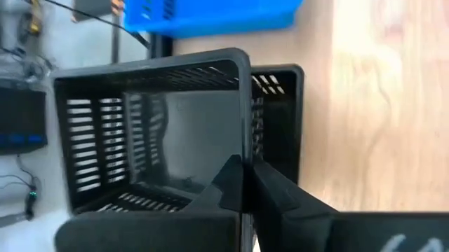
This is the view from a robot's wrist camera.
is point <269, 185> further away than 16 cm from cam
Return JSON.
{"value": false}
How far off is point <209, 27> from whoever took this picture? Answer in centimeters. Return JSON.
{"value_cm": 19.0}
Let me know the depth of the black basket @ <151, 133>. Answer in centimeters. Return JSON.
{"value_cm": 19.6}
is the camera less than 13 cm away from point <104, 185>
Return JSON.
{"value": false}
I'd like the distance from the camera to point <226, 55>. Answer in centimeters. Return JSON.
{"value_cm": 9.2}
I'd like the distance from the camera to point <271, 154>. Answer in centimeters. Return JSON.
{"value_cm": 18.4}
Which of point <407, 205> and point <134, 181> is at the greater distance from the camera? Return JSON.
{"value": "point <134, 181>"}
